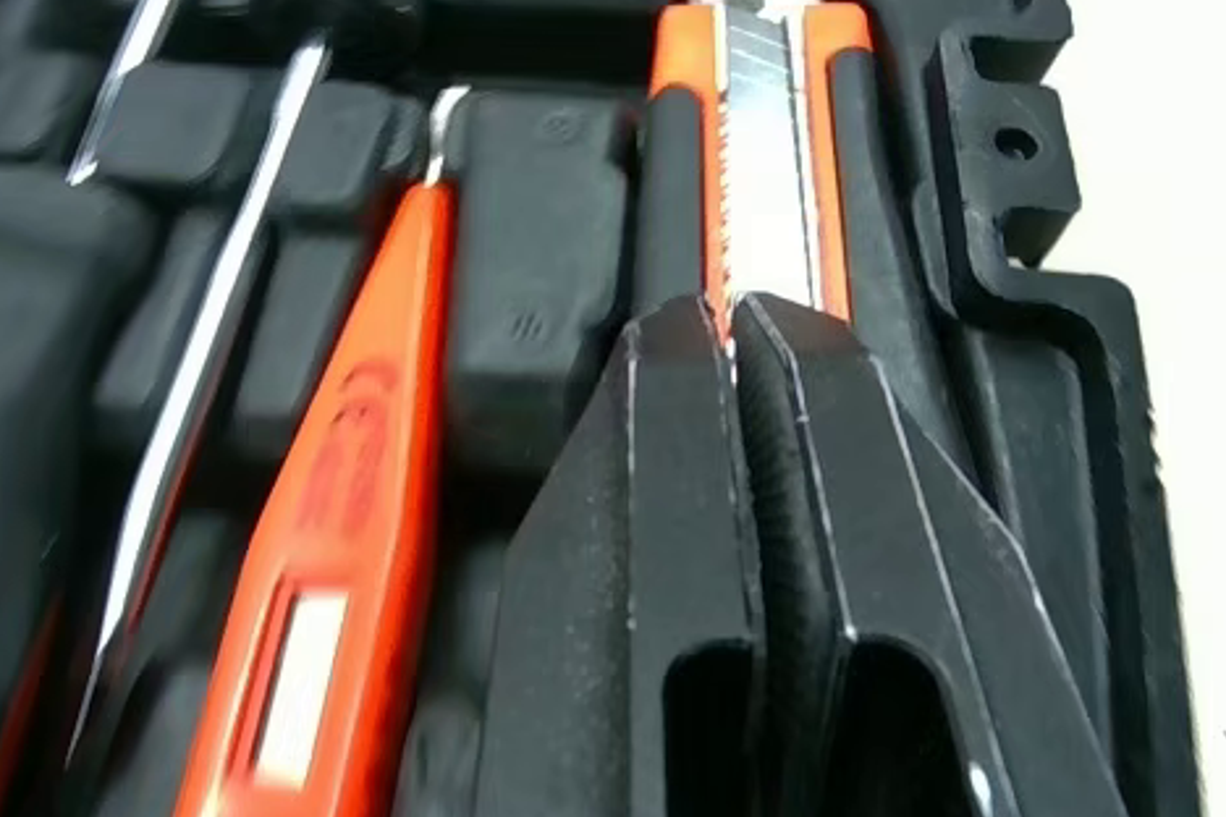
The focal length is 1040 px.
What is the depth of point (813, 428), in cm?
7.2
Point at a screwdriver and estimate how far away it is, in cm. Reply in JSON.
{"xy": [281, 815], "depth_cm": 7.8}
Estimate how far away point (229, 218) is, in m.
0.116
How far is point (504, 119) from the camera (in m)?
0.122
